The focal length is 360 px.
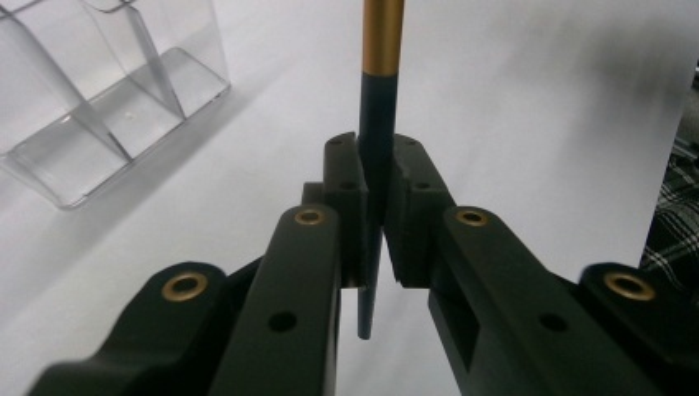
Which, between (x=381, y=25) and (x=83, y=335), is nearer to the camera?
(x=381, y=25)

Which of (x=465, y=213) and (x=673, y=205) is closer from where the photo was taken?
(x=465, y=213)

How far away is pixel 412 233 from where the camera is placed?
0.286 ft

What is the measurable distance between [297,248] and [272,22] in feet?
0.87

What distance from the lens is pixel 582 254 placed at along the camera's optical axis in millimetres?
224

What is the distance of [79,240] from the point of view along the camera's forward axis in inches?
7.50

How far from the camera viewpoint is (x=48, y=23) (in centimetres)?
13.2

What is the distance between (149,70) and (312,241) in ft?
0.55

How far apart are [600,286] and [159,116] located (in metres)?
0.24

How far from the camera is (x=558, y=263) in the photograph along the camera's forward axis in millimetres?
219

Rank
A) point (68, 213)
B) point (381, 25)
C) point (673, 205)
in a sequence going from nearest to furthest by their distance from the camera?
point (381, 25) < point (68, 213) < point (673, 205)

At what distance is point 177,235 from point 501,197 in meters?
0.20

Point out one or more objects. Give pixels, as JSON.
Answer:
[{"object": "gold band", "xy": [383, 38]}]

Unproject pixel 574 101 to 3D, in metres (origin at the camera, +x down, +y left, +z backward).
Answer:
(-0.078, -0.181, -0.286)

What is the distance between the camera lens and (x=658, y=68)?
31.8 cm

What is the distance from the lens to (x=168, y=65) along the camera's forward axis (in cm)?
19.2

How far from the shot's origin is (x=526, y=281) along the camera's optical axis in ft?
0.20

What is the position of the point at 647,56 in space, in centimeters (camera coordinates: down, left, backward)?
(-12.9, -27.1, -32.3)
